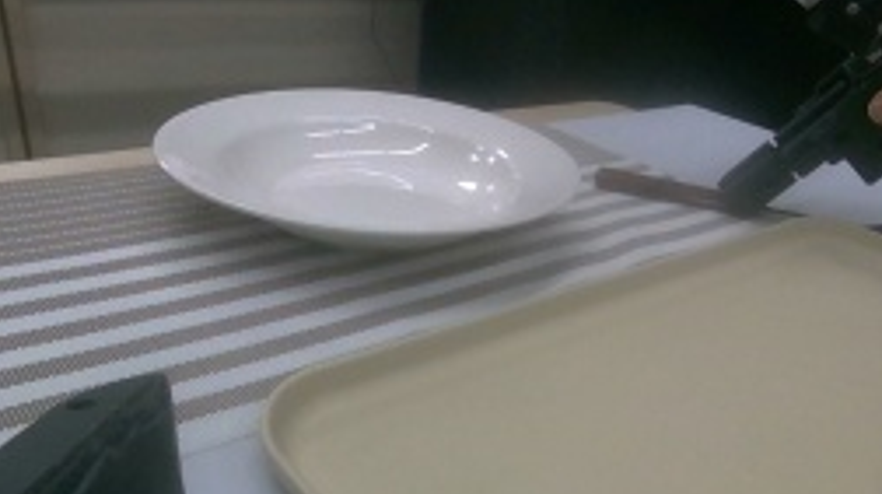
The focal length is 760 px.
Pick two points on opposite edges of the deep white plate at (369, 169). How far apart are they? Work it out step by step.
Actual span ≈ 20.2 cm
Edges: (166, 169), (575, 169)
Span in the image = 575 - 166 = 409 px
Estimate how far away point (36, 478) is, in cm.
6.6
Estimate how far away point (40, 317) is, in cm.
28.5
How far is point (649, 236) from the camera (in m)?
0.42
